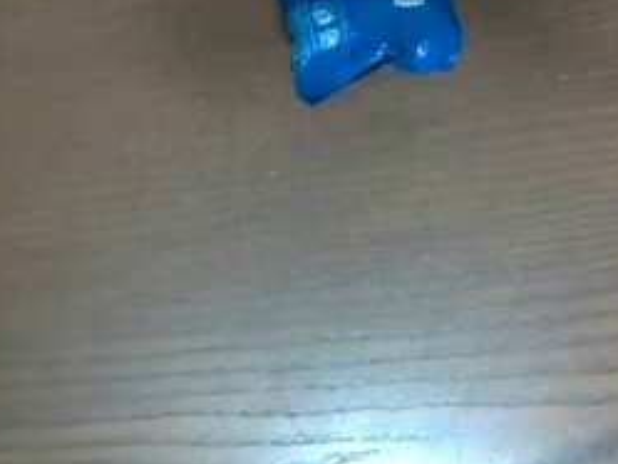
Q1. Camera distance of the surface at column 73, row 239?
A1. 27.5 cm

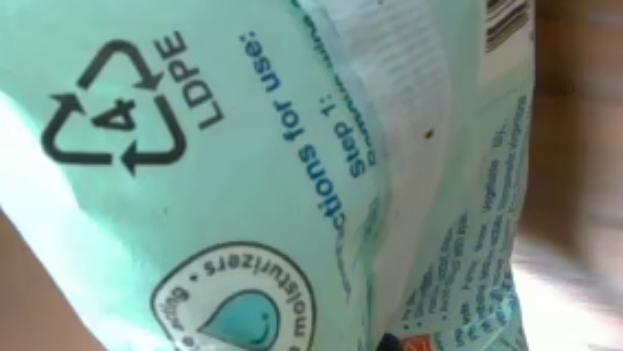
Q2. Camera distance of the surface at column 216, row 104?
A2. 6.4 cm

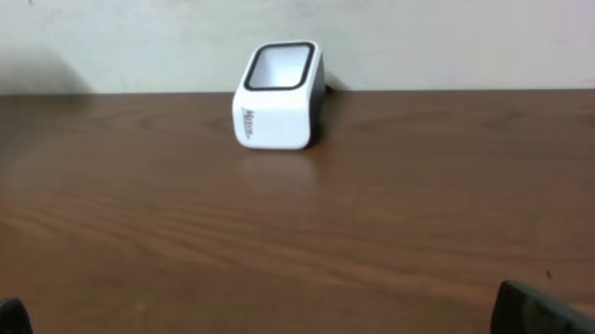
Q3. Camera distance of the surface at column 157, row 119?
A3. 63.3 cm

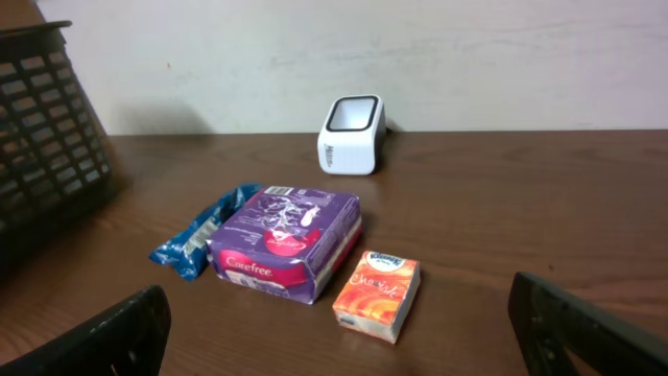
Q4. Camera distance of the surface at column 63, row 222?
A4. 52.5 cm

